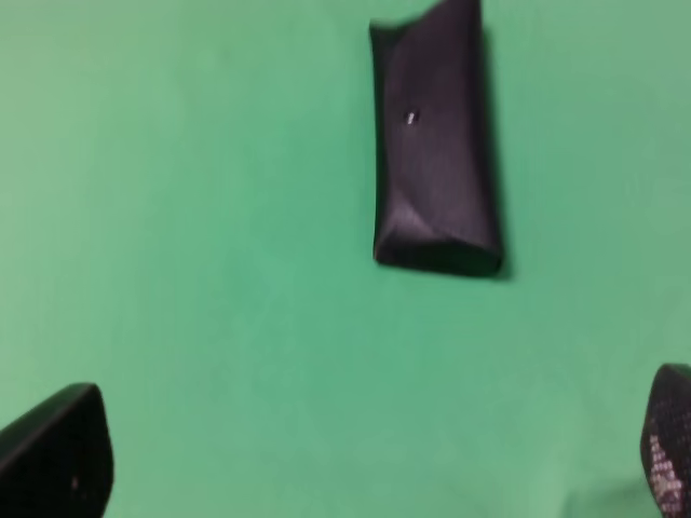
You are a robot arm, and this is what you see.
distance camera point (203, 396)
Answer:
33.7 cm
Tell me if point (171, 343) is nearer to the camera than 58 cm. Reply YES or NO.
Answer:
YES
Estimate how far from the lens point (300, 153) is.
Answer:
38.7 cm
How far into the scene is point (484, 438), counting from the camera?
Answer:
34.0 cm
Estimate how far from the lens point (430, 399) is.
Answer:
34.5 cm
